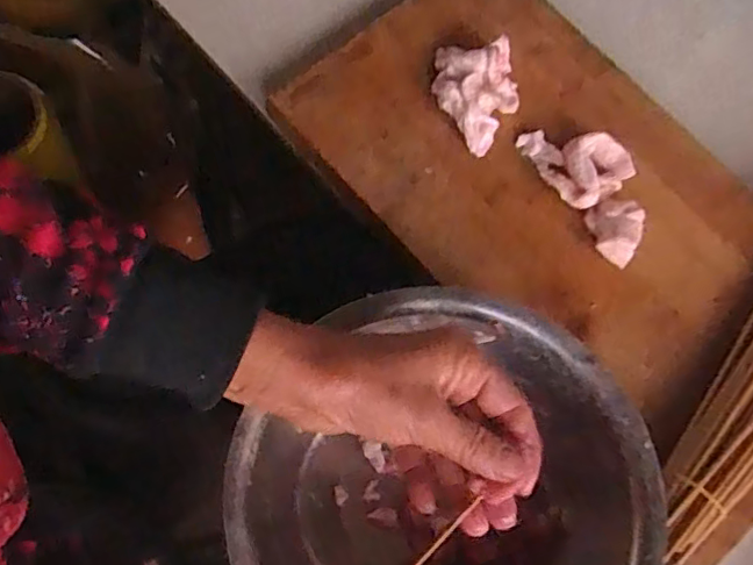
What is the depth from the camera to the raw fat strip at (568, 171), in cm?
42.4
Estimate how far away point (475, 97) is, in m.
0.416
